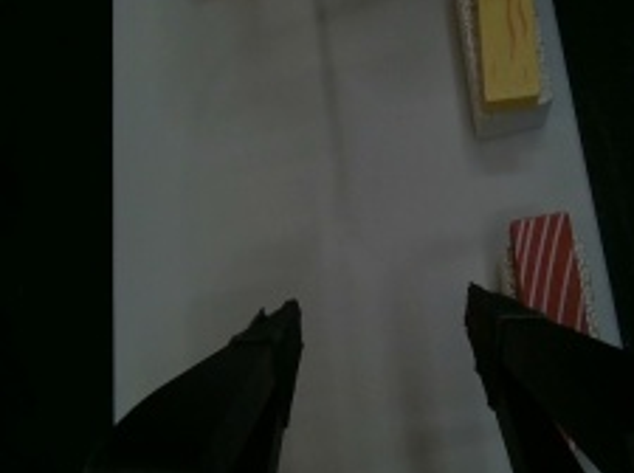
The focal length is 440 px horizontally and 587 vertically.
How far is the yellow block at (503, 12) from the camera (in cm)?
22.4
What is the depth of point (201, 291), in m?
0.264
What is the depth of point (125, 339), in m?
0.266
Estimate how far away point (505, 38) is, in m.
0.226
